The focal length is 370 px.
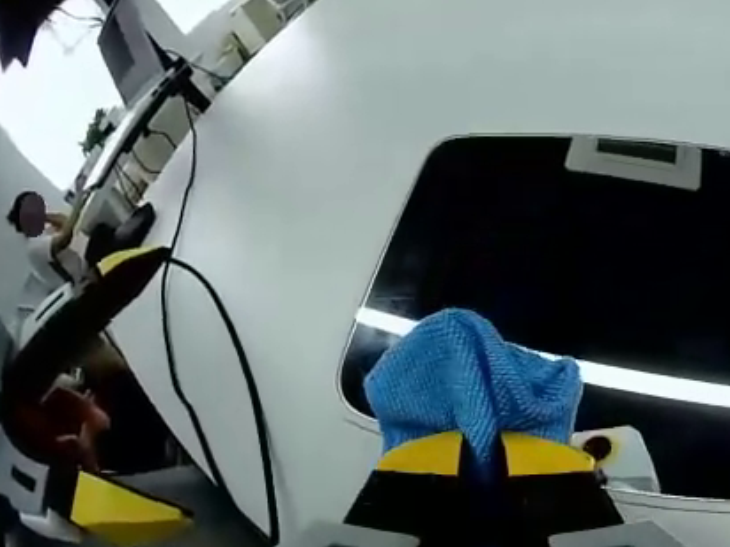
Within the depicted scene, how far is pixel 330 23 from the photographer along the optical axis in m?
0.544

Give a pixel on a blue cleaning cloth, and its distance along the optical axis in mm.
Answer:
(468,377), 106 mm

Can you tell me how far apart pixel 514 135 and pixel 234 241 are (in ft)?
0.765

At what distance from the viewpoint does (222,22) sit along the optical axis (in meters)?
3.463

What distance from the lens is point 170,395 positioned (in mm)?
267

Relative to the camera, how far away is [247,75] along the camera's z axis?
0.635m

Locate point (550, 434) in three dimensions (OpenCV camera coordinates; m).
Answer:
(0.054, 0.050, 0.096)

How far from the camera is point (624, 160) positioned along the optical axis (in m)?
0.144

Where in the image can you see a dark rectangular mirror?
(619, 280)

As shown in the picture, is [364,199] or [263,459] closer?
[263,459]

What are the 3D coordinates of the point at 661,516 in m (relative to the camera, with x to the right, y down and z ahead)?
(0.097, 0.090, 0.079)

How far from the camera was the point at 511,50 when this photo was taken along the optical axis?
0.245 meters

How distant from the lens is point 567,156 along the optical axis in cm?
16.3

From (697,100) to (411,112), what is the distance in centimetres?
20.2

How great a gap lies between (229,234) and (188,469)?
195 mm

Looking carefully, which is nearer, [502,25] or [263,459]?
[263,459]

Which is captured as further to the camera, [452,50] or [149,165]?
[149,165]

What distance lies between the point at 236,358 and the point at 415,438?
16.3 cm

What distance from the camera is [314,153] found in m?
0.303
